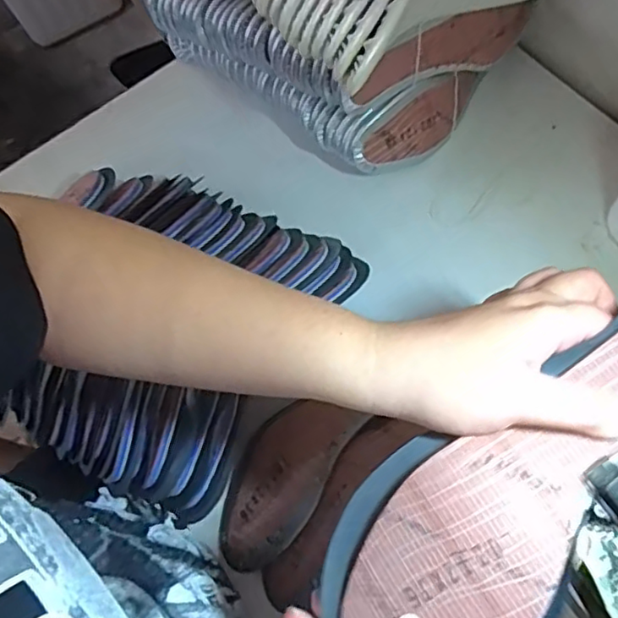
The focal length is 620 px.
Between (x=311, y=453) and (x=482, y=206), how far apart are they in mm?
260

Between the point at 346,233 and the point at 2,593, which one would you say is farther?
the point at 346,233

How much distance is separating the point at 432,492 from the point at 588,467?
0.072 metres

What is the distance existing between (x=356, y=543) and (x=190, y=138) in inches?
16.95

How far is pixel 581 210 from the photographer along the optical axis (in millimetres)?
512

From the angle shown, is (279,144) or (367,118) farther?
(279,144)

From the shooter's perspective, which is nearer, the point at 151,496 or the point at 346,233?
the point at 151,496

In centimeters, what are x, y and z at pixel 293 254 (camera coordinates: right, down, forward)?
(-1.1, -4.4, 50.0)

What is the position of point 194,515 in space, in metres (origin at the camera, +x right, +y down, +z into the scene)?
(-0.080, 0.147, 0.455)

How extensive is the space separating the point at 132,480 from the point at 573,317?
327 millimetres

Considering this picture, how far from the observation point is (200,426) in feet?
1.441

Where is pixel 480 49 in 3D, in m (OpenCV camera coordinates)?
(0.141, -0.212, 0.490)

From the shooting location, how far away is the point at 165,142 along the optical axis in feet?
1.970

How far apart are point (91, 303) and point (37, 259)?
0.036 meters

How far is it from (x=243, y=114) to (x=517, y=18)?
0.256 m

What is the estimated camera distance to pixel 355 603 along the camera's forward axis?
0.278 metres

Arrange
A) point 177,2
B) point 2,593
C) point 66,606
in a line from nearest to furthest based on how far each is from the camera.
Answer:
point 2,593 < point 66,606 < point 177,2

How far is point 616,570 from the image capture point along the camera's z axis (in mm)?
257

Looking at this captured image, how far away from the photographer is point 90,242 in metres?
0.323

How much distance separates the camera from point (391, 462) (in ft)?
0.942

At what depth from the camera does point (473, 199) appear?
53.4 centimetres

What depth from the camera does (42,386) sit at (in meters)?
0.452

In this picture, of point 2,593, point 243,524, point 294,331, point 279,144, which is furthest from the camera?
point 279,144
